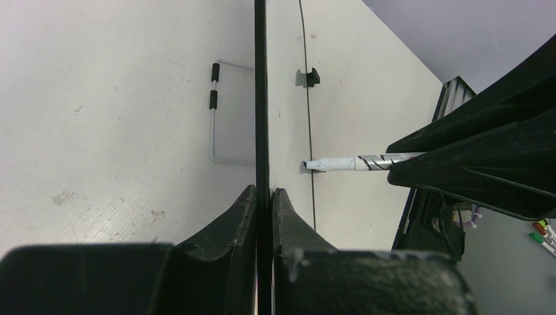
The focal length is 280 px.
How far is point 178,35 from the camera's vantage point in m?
0.400

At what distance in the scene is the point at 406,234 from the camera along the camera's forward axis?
0.506m

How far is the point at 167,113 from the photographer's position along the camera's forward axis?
370 mm

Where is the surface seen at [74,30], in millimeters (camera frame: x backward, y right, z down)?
(-342, -247, -159)

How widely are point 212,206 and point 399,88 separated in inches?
18.06

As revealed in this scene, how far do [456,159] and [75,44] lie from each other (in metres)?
0.412

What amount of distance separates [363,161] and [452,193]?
0.173 feet

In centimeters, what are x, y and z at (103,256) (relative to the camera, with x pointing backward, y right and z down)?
(-3.3, -2.1, 1.1)

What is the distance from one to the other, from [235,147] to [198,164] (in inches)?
2.28

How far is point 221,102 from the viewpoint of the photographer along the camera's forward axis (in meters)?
0.406

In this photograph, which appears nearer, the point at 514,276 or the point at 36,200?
the point at 36,200

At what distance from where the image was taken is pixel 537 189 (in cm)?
13.5

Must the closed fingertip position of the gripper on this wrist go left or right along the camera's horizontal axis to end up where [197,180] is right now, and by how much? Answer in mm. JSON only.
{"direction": "left", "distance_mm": 98}

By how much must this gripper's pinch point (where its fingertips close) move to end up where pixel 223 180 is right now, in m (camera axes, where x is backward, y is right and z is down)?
(-0.234, -0.066, 0.009)

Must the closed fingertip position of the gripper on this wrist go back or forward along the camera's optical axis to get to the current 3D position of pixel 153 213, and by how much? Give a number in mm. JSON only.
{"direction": "forward", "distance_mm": 187}

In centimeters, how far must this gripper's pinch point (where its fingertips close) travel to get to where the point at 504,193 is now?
12.9

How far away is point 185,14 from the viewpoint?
1.350ft

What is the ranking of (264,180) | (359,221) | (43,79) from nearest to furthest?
(264,180), (43,79), (359,221)

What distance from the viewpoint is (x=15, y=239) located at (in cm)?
27.7

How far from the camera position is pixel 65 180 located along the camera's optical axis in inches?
12.02

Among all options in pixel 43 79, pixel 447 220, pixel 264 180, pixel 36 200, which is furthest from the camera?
pixel 447 220

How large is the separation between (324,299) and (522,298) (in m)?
0.850

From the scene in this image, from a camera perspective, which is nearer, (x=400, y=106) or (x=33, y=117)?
(x=33, y=117)

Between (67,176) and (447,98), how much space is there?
74.2 cm

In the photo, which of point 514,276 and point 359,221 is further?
point 514,276

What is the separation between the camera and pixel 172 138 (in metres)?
0.365

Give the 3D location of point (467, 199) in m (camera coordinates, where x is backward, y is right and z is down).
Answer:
(-0.158, 0.108, 0.022)
